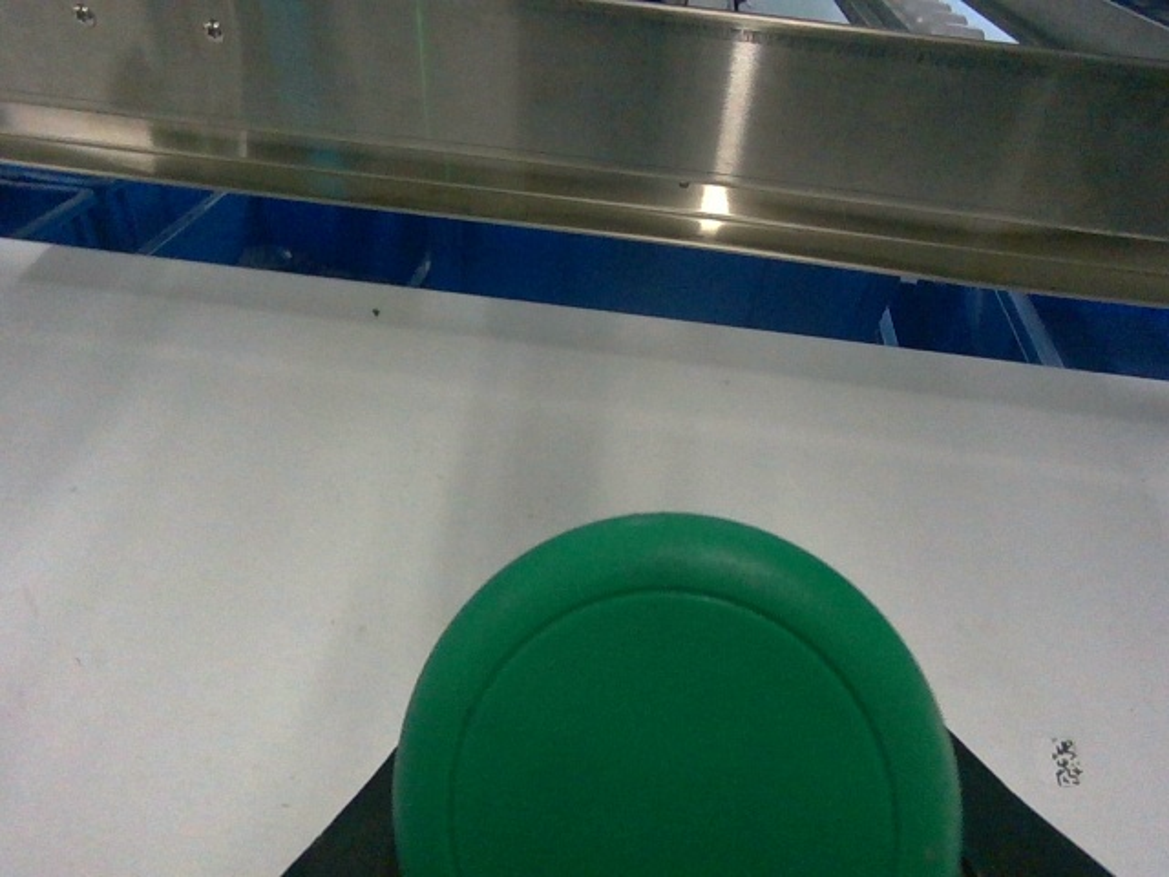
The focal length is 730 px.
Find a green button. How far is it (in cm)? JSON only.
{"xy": [676, 715], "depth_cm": 6.2}
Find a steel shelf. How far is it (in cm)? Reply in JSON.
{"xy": [585, 110], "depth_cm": 31.2}
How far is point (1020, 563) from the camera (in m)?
0.349
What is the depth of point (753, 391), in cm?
41.1
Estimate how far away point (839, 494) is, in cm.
36.8
